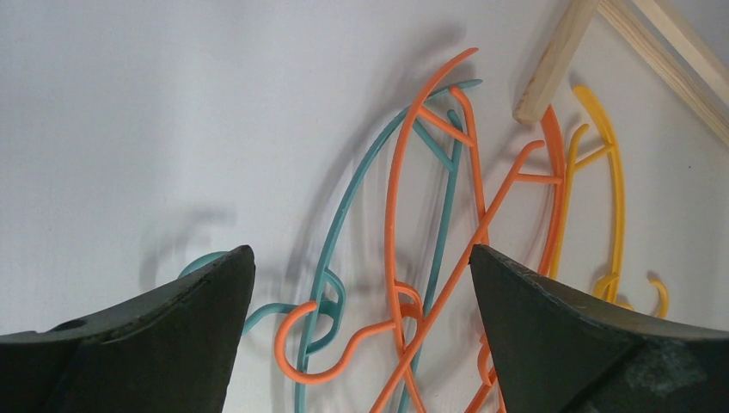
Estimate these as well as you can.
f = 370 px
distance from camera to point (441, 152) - 29 centimetres
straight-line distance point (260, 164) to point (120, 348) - 20 centimetres
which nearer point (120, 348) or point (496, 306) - point (120, 348)
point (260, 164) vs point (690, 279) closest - point (260, 164)
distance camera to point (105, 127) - 22 centimetres
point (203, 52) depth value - 24 centimetres
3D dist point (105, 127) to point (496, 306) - 24 centimetres
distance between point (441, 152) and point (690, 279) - 36 centimetres
